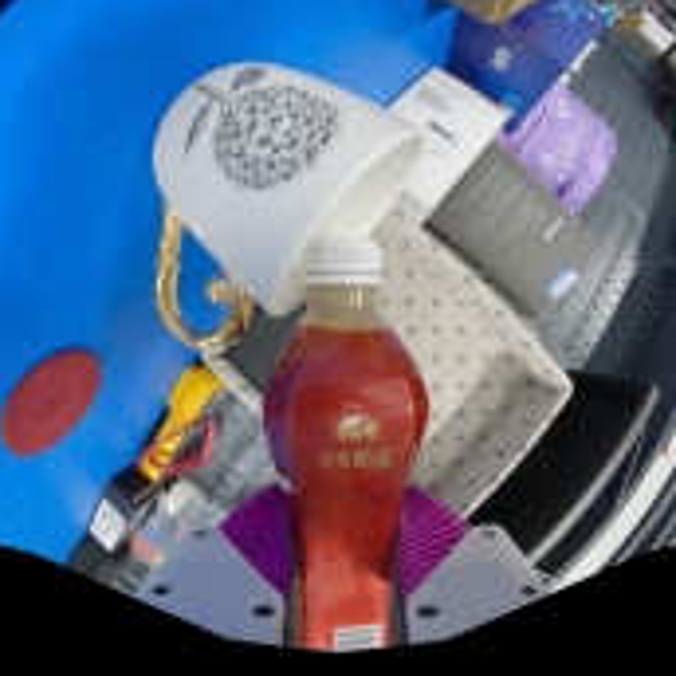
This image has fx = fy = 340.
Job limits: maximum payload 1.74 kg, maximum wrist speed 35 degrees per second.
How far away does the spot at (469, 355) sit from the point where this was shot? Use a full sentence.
In camera coordinates, the spot at (469, 355) has a depth of 16.1 inches.
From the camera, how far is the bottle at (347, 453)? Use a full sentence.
The camera sees the bottle at (347, 453) at a depth of 3.4 inches.
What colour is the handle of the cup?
The cup's handle is gold.
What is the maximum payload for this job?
1.74 kg
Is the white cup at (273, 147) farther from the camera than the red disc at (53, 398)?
No.
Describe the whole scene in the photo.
A gripper with purple ridged fingers holds a red bottle near the mouth of a white cup printed with a dark round fruit-like design. The cup is over a bright blue surface with a flat red oval on it. Around them are a pale perforated basket, several boxes, a purple package and other clutter.
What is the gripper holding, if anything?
The gripper is holding a red-labelled drink bottle with a white cap.
